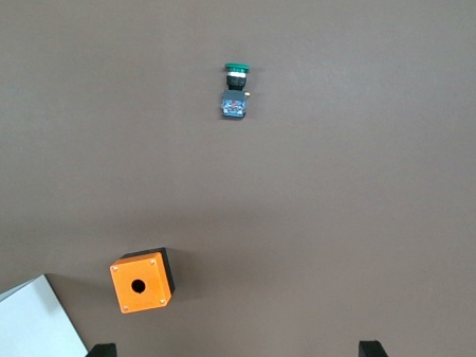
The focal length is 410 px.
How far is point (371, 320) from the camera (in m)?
0.697
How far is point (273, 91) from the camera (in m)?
0.636
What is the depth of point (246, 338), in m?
0.703
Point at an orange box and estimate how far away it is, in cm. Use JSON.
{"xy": [142, 274], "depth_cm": 62.0}
